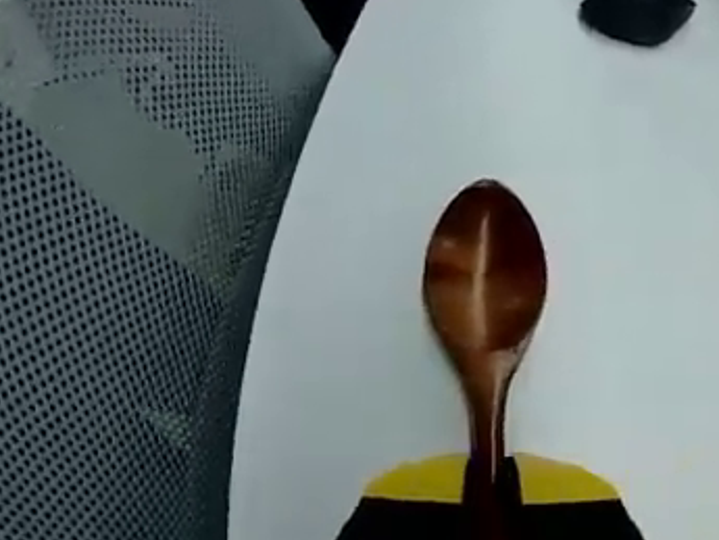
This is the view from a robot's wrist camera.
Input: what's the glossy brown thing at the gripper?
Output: a spoon
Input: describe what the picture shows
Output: A glossy brown spoon at a black and yellow gripper over a white surface, with grey perforated mesh on the left and a dark object at the top right.
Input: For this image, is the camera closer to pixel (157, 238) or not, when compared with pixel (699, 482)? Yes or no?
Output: No
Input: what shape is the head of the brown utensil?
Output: It's oval, narrowing toward the handle.
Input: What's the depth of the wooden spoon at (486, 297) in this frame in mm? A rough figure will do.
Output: In this image, the depth of the wooden spoon at (486, 297) is roughly 134 millimeters.
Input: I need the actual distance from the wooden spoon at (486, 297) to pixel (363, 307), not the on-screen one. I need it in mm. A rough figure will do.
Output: Measured in 3D, the distance from the wooden spoon at (486, 297) to pixel (363, 307) is 43 millimeters.
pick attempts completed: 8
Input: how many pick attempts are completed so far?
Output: 8 pick attempts have been completed.
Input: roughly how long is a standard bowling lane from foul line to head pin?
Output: about 18 m (60 ft)
